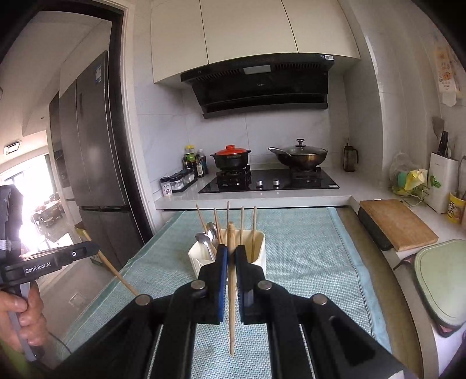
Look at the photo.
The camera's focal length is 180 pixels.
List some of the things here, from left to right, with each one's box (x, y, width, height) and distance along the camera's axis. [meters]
gray refrigerator: [59, 51, 92, 219], 1.033 m
black range hood: [181, 53, 153, 65], 0.891 m
white utensil holder: [188, 229, 78, 49], 0.425 m
metal spoon: [195, 232, 20, 29], 0.448 m
black gas stove: [199, 166, 140, 27], 1.062 m
metal spoon: [206, 222, 13, 26], 0.471 m
black pot with red lid: [211, 145, 40, 26], 1.022 m

